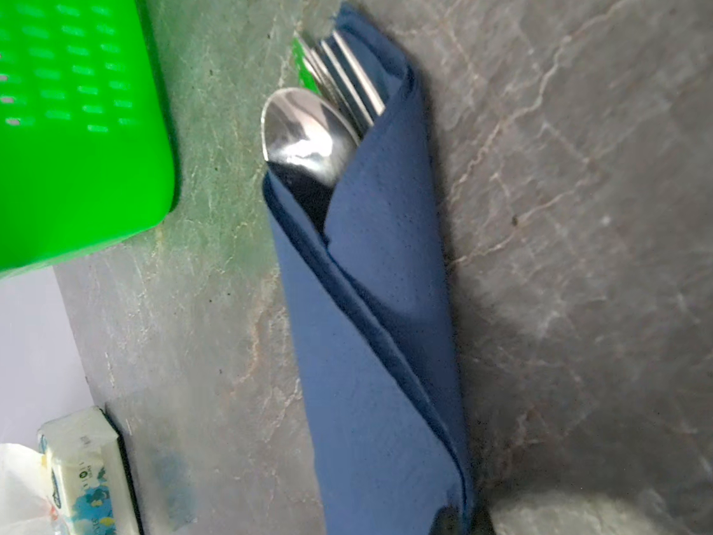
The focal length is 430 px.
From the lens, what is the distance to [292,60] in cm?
15.4

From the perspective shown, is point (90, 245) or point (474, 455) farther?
point (90, 245)

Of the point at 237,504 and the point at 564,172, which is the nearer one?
the point at 564,172

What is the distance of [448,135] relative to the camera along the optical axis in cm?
10.6

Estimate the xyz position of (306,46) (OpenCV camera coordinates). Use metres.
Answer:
(-0.013, -0.062, 0.138)

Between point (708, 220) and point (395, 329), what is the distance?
0.07m

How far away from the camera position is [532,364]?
9.6 centimetres

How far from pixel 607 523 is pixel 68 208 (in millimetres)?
227

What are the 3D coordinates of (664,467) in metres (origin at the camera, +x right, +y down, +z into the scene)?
(0.062, 0.039, 0.074)

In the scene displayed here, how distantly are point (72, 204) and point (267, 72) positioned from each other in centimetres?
10.5

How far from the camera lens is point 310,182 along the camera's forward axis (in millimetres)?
128

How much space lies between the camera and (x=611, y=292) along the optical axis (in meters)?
0.08

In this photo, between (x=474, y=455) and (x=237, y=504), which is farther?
(x=237, y=504)

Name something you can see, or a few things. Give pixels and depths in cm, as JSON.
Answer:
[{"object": "utensils", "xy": [318, 110], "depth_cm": 12.3}]

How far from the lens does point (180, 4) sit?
0.693 feet

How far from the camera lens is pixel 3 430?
60.6 centimetres

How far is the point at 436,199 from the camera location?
0.370ft

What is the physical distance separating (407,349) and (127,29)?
204mm
